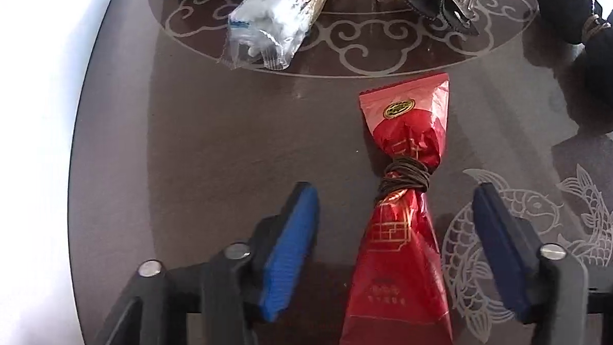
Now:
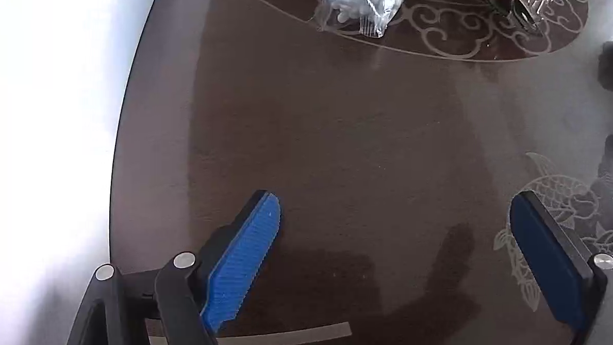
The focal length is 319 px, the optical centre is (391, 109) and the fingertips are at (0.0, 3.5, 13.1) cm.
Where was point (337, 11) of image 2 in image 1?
[245, 46]
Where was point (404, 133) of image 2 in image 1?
[321, 167]
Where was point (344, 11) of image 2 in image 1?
[252, 45]
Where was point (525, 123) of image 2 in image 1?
[465, 135]
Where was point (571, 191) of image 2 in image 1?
[523, 206]
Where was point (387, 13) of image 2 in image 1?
[289, 42]
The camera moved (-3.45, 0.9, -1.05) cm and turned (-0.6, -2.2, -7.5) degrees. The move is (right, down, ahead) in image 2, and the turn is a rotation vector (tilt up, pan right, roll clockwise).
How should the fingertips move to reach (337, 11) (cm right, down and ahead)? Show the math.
Match in image 1: (245, 46)
Lens distortion: too large to triangulate
Depth ≈ 16.1 cm
Right of the camera ≈ -2.8 cm
Down from the camera ≈ -5.2 cm
From the fingertips = (right, down, depth) - fingertips = (-2.8, -5.2, 16.1) - (0.0, 3.5, 13.1) = (-2.8, -8.7, 3.0) cm
Is that point where the fingertips would close? no
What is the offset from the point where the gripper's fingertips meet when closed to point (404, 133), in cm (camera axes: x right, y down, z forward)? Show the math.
Match in image 1: (321, 167)
Lens distortion: small
Corrected for the turn = (321, 167) rotated by (0.6, 2.2, 7.5) degrees = (327, 154)
Parallax in x = 327 - 404 = -77 px
Pixels from centre = 327 - 391 = -64 px
Depth = (focal length × move right - pixels from centre × move ahead) / parallax = (319 × (-3.45) - (-64) × (-1.05)) / (-77) = (-1100.55 - 67.2) / (-77) = -1167.75 / (-77) = 15.2 cm
Right of the camera = (x - centre x) × depth / focal length = (404 - 391) × 15.2 / 319 = 0.6 cm
Down from the camera = (y - centre y) × depth / focal length = (133 - 109) × 15.2 / 319 = 1.1 cm
From the fingertips = (right, down, depth) - fingertips = (0.6, 1.1, 15.2) - (0.0, 3.5, 13.1) = (0.6, -2.4, 2.1) cm
Is that point where the fingertips would close? no
